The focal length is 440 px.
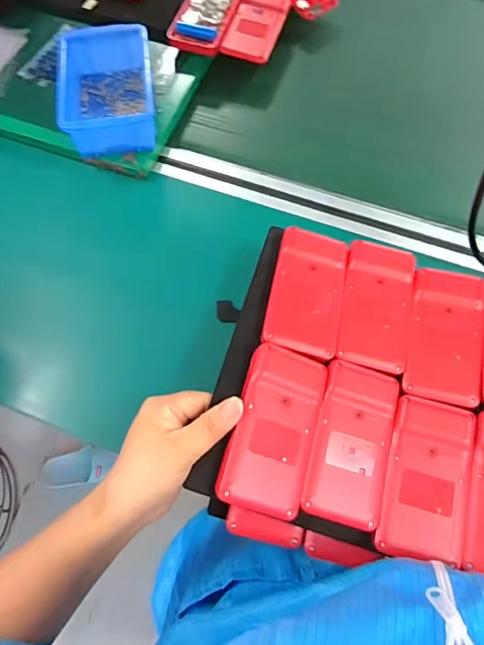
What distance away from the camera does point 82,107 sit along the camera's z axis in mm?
529

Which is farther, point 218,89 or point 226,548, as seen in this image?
point 218,89

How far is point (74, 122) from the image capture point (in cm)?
45.7

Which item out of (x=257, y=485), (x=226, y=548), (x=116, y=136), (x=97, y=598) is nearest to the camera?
(x=257, y=485)

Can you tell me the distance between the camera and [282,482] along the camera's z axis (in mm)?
325

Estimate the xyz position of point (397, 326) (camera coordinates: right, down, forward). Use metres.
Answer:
(0.135, 0.003, 0.384)

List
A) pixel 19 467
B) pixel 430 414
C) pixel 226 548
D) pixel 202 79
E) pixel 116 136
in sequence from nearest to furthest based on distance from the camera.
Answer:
pixel 430 414 → pixel 226 548 → pixel 116 136 → pixel 202 79 → pixel 19 467

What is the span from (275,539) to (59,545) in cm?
16.4

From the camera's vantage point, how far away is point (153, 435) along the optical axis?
0.32 metres

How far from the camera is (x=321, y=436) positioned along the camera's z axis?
344 millimetres

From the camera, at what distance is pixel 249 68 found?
584mm

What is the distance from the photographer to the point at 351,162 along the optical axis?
574 millimetres

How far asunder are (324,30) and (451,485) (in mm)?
584

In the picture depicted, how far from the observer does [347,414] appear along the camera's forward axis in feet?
1.15

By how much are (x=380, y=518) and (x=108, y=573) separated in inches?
34.53

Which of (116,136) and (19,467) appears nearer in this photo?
(116,136)

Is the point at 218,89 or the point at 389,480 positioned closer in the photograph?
the point at 389,480

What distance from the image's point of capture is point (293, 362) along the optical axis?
0.35 meters

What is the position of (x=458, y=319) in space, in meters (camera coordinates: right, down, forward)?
(0.188, -0.002, 0.386)

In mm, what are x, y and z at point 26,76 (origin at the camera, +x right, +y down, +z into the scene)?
(-270, -309, 557)

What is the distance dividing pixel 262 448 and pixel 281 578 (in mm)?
150

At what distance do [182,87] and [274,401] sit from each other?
418 mm

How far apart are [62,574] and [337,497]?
19.6cm
